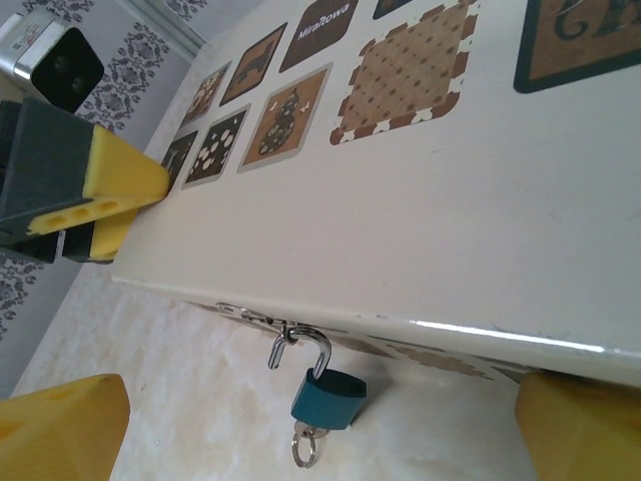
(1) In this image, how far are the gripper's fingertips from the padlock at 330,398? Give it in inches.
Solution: 2.3
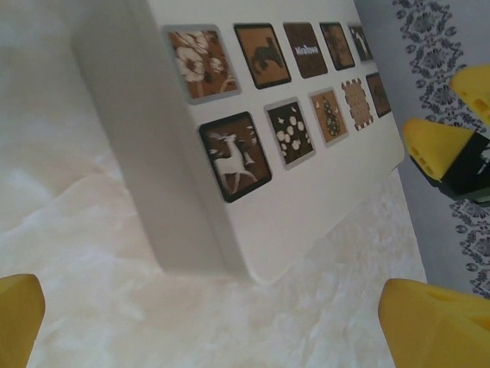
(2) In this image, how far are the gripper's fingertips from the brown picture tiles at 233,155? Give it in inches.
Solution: 3.3
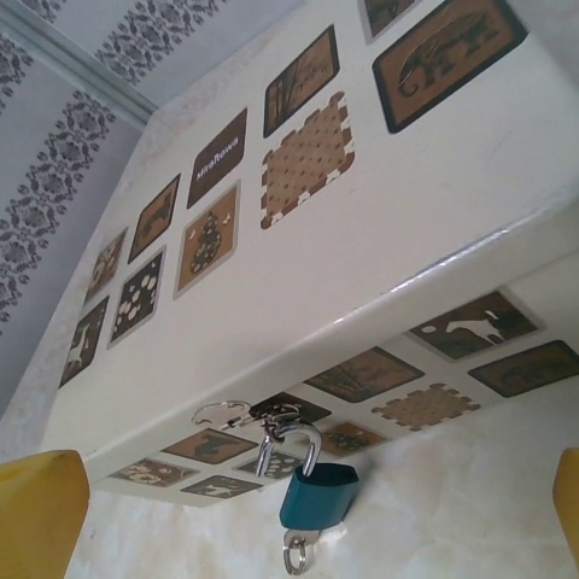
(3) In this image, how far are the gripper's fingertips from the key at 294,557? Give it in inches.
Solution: 5.0
